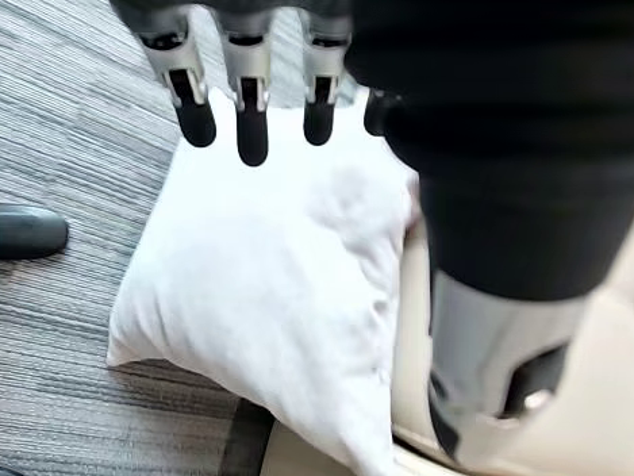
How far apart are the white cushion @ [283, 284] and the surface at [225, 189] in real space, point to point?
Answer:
0.138 meters.
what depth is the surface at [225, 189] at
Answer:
0.465 meters.
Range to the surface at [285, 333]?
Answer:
0.384 meters.
